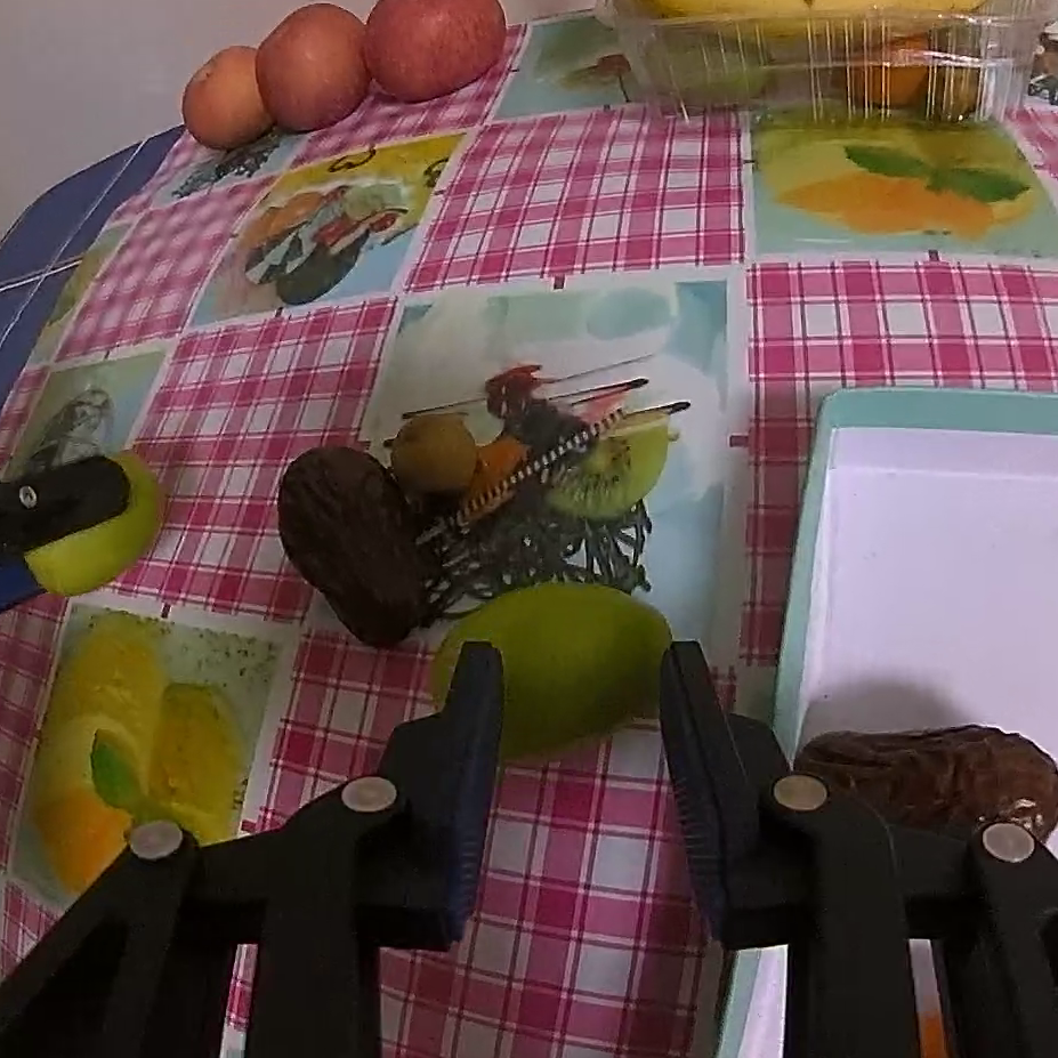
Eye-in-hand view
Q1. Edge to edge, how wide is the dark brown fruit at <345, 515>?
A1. It measures about 3.5 centimeters.

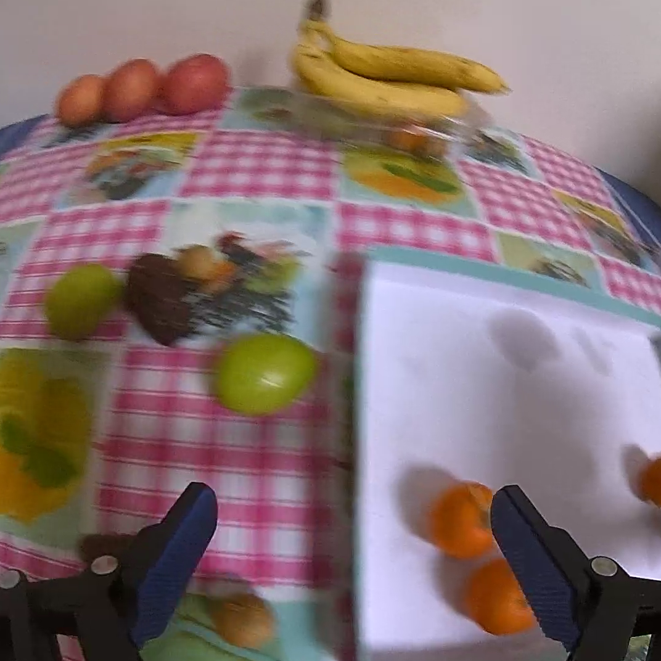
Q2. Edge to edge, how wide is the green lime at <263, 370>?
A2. It measures about 4.8 centimeters.

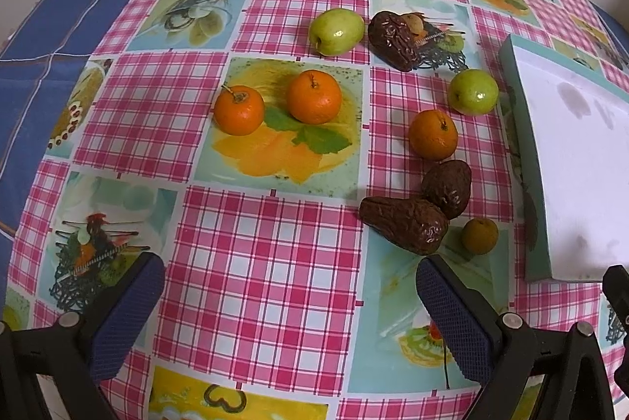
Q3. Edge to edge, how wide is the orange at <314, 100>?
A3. It measures about 3.8 centimeters.

